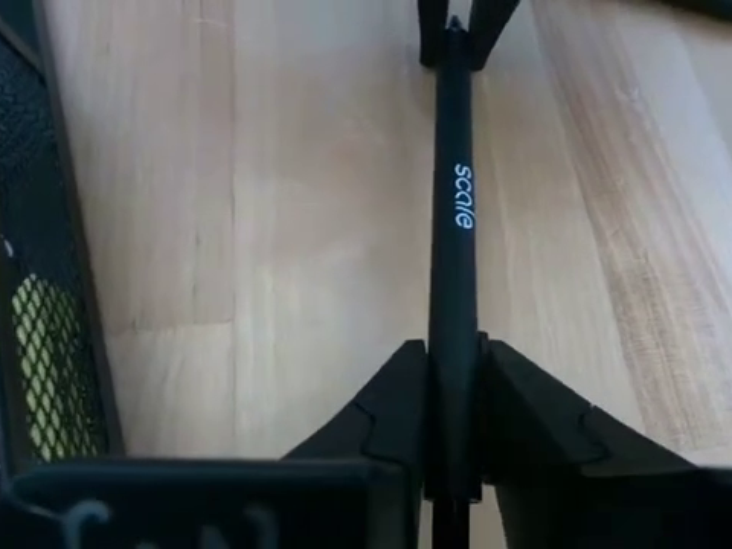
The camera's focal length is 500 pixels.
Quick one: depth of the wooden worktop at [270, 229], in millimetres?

It's roughly 131 millimetres from the lens.

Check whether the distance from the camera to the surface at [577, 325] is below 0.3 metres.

yes

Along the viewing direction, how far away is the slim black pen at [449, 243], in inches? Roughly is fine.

Estimated at 4 inches.

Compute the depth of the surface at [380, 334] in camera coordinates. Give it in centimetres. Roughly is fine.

Estimated at 12 centimetres.

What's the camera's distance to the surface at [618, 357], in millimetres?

Its depth is about 118 millimetres.

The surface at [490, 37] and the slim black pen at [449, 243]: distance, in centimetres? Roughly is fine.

7 centimetres

